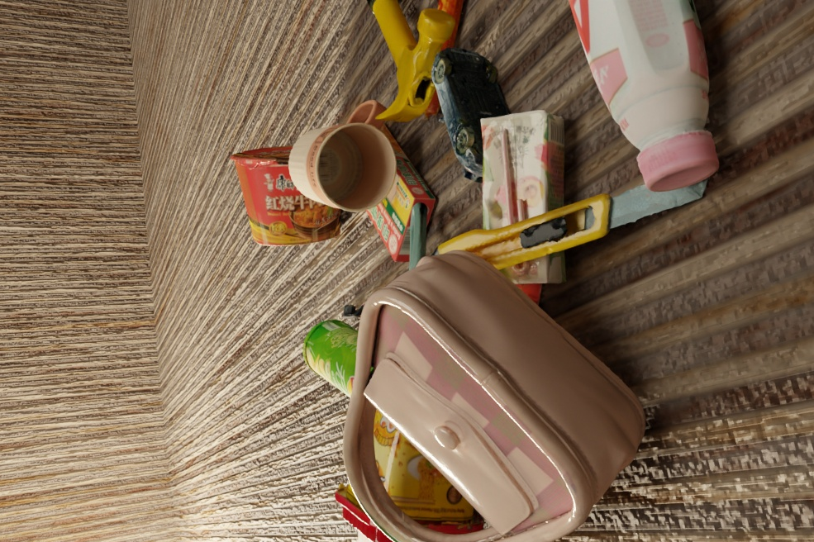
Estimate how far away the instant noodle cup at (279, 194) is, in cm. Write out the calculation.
Opposite edges: (246, 209), (341, 210)
Real size across the line of sight ≈ 11.7 cm
Apparent size = √((341 − 246)² + (210 − 209)²) = 95 px
Focal length ≈ 760 px
Distance from the camera = focal length × real size ÷ apparent size = 760 × 11.7 ÷ 95 = 93.6 cm
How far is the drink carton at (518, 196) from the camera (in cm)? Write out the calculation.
Opposite edges: (522, 112), (524, 283)
Real size across the line of sight ≈ 12.4 cm
Apparent size = √((524 − 522)² + (283 − 112)²) = 171 px
Distance from the camera = focal length × real size ÷ apparent size = 760 × 12.4 ÷ 171 = 55.1 cm
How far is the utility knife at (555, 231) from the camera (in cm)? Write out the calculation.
Opposite edges: (457, 250), (706, 180)
Real size across the line of sight ≈ 16.9 cm
Apparent size = √((706 − 457)² + (250 − 180)²) = 259 px
Distance from the camera = focal length × real size ÷ apparent size = 760 × 16.9 ÷ 259 = 49.6 cm
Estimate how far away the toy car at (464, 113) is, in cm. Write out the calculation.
Opposite edges: (440, 52), (480, 179)
Real size across the line of sight ≈ 10.7 cm
Apparent size = √((480 − 440)² + (179 − 52)²) = 133 px
Distance from the camera = focal length × real size ÷ apparent size = 760 × 10.7 ÷ 133 = 61.1 cm
